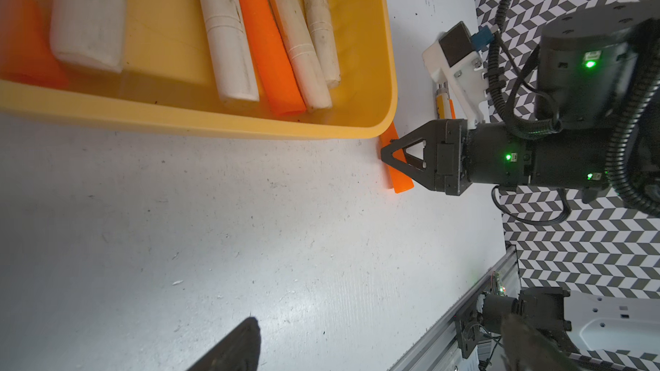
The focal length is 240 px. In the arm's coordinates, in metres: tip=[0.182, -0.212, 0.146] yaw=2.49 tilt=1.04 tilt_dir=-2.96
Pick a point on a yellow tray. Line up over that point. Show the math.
Yellow tray: at (128, 107)
Going straight down, the gripper lands at: (233, 282)
Offset right in the image ≈ -0.074 m
Offset up in the image ≈ 0.072 m
Image right, in the arm's axes = (cos(yaw), sin(yaw)) = (cos(2.49), sin(2.49)) = (-0.795, 0.606)
Image up, in the arm's axes = (-sin(yaw), cos(yaw)) = (-0.606, -0.795)
Move = offset right × image right + offset up × image up = -0.074 × (-0.795, 0.606) + 0.072 × (-0.606, -0.795) = (0.015, -0.102) m
New position = tip + move = (0.182, -0.212) + (0.015, -0.102) = (0.197, -0.314) m
Length of the move = √(0.015² + (-0.102)²) = 0.103 m
Lined up before moving (within 0.02 m)? 0.103 ≥ 0.02, so no
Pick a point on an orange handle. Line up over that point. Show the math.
Orange handle: at (269, 55)
Going straight down, the gripper lands at: (233, 282)
Offset right in the image ≈ 0.001 m
Offset up in the image ≈ 0.163 m
Image right, in the arm's axes = (cos(yaw), sin(yaw)) = (cos(2.49), sin(2.49)) = (-0.795, 0.606)
Image up, in the arm's axes = (-sin(yaw), cos(yaw)) = (-0.606, -0.795)
Move = offset right × image right + offset up × image up = 0.001 × (-0.795, 0.606) + 0.163 × (-0.606, -0.795) = (-0.100, -0.129) m
New position = tip + move = (0.182, -0.212) + (-0.100, -0.129) = (0.082, -0.341) m
Length of the move = √((-0.100)² + (-0.129)²) = 0.163 m
Lined up before moving (within 0.02 m)? 0.163 ≥ 0.02, so no
